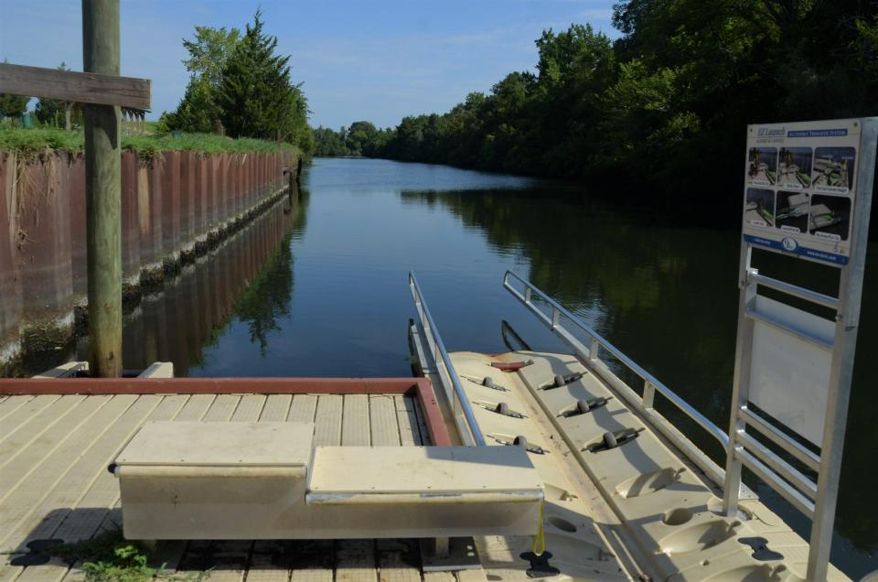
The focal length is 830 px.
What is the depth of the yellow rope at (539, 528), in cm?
410.2
